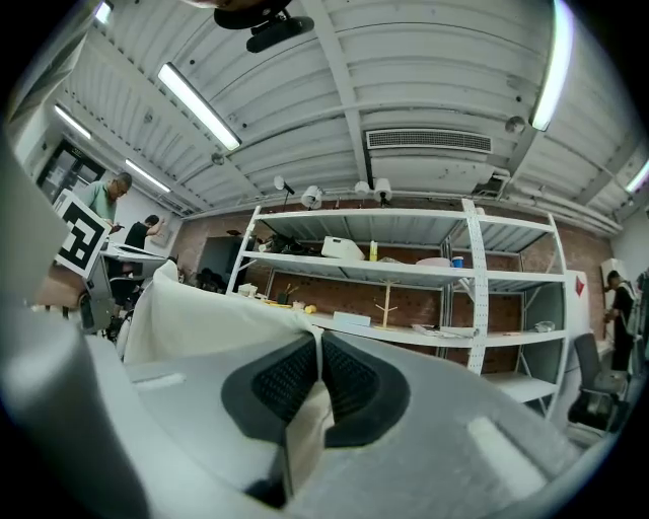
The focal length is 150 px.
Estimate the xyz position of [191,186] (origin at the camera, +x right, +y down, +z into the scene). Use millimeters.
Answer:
(-2955, -1600, 2680)

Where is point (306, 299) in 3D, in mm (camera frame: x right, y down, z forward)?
(-166, 496, 1710)

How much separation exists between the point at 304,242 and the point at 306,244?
4.3cm

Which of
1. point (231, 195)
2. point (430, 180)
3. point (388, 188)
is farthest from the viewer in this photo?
point (231, 195)

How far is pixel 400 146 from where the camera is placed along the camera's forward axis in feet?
3.735

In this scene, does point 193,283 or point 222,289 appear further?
point 193,283

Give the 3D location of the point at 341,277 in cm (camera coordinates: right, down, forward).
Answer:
(20.8, 21.8, 157.3)

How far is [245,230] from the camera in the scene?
8.153 feet

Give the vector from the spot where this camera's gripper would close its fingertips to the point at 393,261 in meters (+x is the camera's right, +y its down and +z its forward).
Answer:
(0.535, -0.018, 0.943)

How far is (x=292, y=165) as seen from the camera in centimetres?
200.6

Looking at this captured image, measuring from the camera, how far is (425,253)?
142.6cm

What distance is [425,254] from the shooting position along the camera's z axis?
142.3 cm

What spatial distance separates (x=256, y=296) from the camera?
129.4 centimetres

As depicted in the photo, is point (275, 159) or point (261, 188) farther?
point (261, 188)

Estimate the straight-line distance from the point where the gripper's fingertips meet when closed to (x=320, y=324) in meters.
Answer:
0.916

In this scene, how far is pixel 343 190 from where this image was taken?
1.904m

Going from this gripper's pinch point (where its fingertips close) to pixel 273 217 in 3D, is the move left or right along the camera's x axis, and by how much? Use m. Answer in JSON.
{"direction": "left", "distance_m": 0.468}

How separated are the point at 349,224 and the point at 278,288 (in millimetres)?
1170

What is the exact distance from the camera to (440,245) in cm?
133.3

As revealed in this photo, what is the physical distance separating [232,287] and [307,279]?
2.711 feet

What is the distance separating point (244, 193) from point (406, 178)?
272.6 cm

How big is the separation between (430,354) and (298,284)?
158.0cm

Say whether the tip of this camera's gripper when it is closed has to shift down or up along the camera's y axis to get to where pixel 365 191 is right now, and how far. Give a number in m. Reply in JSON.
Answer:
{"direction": "up", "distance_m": 0.621}

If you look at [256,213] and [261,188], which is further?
[261,188]

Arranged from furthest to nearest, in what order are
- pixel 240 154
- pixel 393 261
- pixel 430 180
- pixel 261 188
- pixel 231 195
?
pixel 231 195
pixel 261 188
pixel 240 154
pixel 430 180
pixel 393 261

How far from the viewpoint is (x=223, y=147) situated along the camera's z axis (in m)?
1.739

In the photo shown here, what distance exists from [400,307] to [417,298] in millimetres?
193
